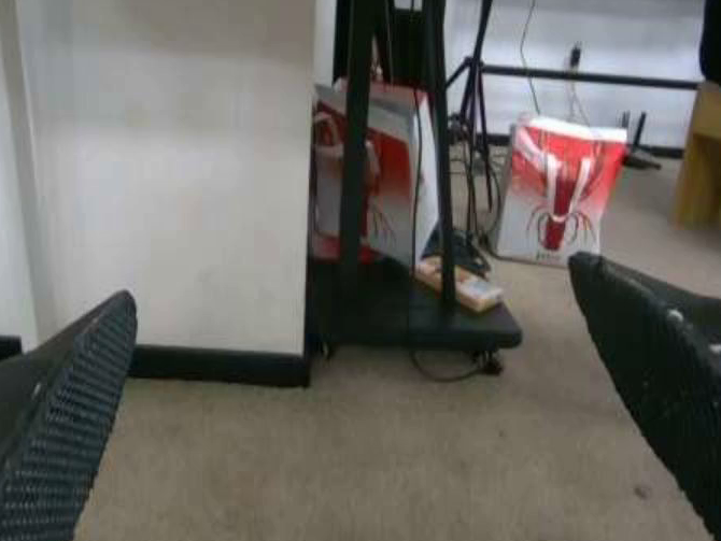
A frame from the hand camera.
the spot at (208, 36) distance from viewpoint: 75.8 cm.
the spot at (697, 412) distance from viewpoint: 8.5 cm.
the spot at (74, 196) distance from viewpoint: 80.3 cm.
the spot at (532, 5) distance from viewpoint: 280.9 cm.
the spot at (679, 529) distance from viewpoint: 78.1 cm.
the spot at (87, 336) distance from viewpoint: 8.8 cm.
